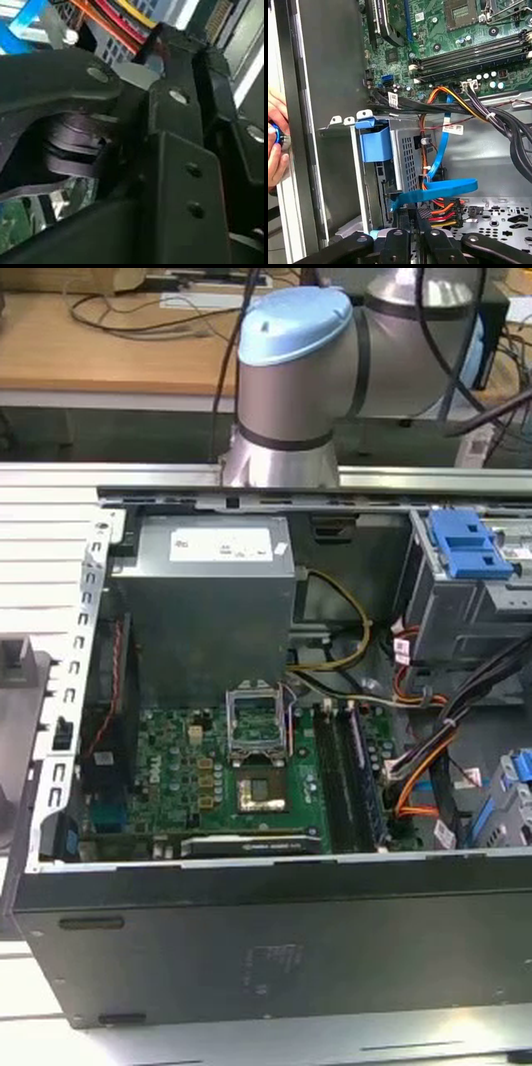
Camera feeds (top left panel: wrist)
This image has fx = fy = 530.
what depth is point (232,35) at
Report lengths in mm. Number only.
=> 198
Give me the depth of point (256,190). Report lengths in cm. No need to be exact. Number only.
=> 11
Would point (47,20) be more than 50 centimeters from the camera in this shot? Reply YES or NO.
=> NO
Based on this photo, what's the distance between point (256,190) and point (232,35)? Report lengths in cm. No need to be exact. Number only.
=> 11
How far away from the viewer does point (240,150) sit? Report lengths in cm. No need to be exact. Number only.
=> 12
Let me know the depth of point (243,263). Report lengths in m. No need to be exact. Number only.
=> 0.09
